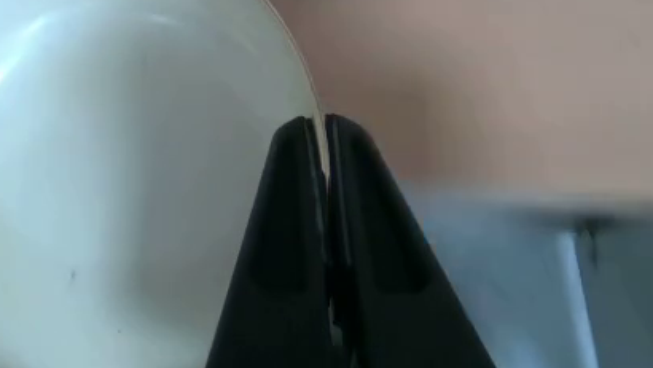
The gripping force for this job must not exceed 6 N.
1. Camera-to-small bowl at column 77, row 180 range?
16.1 cm
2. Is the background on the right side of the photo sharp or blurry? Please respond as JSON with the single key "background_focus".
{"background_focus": "blurry"}
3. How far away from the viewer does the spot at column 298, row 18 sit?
21.6 cm
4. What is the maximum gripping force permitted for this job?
The maximum permitted gripping force is 6 N.
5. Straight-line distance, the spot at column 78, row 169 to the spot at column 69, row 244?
2.4 cm
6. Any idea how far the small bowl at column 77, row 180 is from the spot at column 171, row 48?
5.2 cm
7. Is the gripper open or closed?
Nearly closed, gripping a rim.
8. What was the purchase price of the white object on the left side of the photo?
The photo does not show the purchase price of the white object, so it cannot be determined.
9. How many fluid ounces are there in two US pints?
There are 32 US fluid ounces in two US pints.
